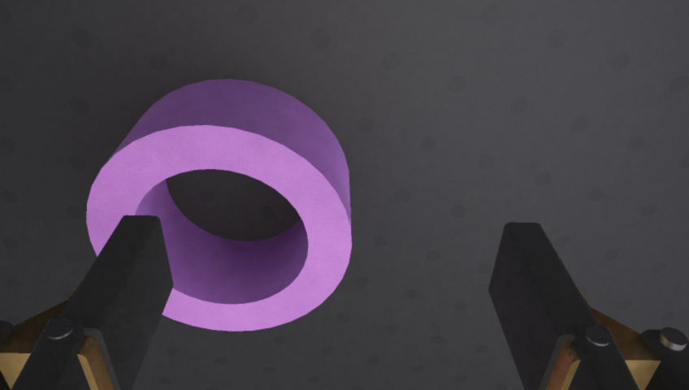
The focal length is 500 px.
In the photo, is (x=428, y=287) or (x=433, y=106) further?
(x=428, y=287)

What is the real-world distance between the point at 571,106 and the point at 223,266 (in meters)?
0.19

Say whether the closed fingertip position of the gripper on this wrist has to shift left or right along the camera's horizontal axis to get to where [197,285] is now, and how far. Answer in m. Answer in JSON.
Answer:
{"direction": "left", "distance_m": 0.069}

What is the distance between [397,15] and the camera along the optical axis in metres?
0.21

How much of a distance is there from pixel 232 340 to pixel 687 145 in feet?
0.93

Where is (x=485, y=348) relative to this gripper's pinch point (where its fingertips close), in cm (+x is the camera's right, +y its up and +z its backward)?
(9.8, -8.6, -19.7)

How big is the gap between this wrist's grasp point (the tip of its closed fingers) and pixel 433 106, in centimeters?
12.4

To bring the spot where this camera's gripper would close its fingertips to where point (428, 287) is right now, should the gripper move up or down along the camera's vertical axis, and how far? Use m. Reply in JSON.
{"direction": "down", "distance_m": 0.039}

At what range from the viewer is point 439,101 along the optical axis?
0.23 metres

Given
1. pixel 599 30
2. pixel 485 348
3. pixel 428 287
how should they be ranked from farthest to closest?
pixel 485 348 → pixel 428 287 → pixel 599 30

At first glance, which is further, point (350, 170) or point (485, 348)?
point (485, 348)

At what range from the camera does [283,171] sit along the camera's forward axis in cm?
19.8

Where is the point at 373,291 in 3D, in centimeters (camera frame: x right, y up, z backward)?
(1.8, -5.9, -30.2)

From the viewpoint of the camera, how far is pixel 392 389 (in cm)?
35.6

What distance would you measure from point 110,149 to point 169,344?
0.480ft

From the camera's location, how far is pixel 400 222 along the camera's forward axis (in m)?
0.27

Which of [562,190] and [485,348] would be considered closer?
[562,190]

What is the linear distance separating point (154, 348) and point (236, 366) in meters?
0.06

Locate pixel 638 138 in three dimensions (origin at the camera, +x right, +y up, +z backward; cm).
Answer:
(14.5, 2.8, -24.6)

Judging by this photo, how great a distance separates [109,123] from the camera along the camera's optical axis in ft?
0.78

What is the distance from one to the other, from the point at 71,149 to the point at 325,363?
0.21 meters

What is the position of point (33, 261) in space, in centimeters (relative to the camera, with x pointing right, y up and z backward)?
(-17.9, -3.8, -28.6)

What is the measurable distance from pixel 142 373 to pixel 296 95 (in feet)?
0.77

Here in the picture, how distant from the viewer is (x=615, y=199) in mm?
266

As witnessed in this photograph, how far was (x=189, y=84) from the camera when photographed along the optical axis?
0.23 m

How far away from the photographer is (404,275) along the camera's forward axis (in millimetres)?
295

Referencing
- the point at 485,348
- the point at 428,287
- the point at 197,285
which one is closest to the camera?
the point at 197,285
